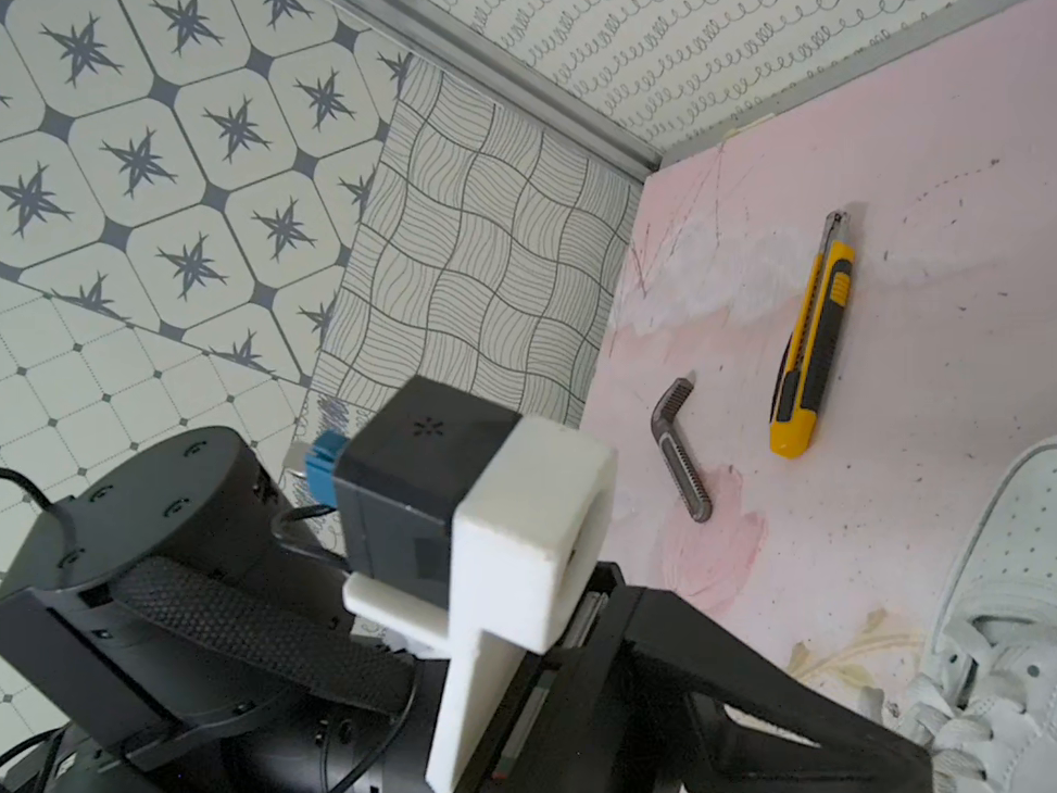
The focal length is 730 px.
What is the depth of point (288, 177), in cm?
64.2
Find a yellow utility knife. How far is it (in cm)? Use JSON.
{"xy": [806, 357], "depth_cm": 47.1}
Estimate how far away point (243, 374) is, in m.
0.637
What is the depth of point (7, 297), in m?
0.551
